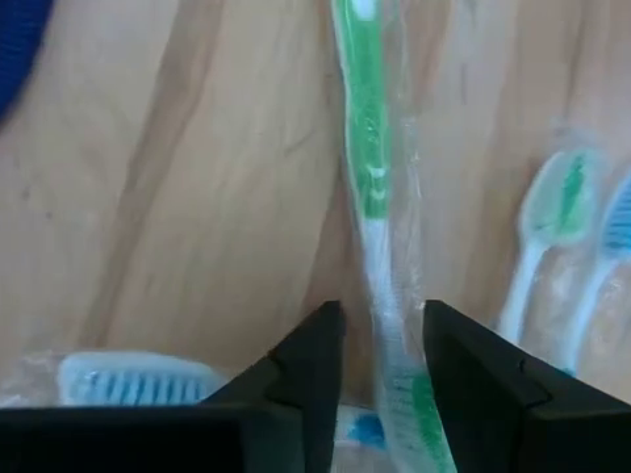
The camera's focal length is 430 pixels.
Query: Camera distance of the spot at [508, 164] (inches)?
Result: Approximately 5 in.
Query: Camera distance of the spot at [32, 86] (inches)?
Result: Approximately 4 in.
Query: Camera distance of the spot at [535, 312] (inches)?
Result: Approximately 5 in.
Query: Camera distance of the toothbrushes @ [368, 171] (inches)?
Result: Approximately 4 in.
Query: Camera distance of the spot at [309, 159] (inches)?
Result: Approximately 4 in.
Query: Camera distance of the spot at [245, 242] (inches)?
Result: Approximately 4 in.
